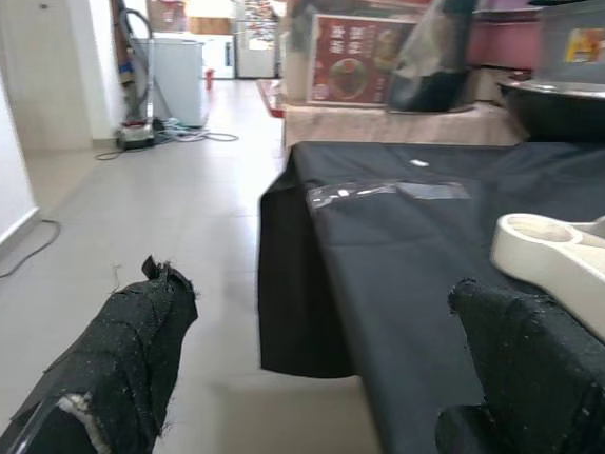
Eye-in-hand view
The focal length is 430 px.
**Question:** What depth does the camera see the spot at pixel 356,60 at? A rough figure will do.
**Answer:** Somewhere near 95 cm.

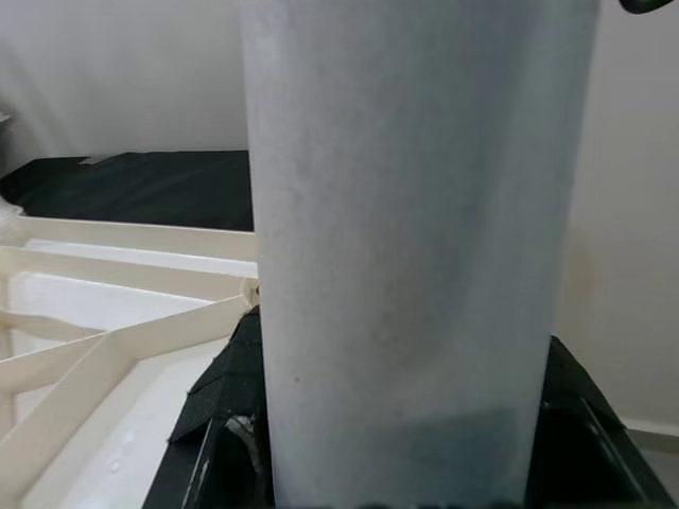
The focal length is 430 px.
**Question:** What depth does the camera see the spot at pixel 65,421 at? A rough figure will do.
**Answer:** Somewhere near 27 cm.

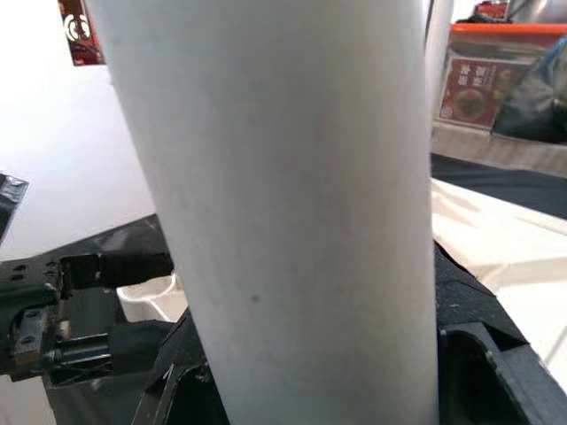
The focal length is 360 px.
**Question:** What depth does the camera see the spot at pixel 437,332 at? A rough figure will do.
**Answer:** Somewhere near 6 cm.

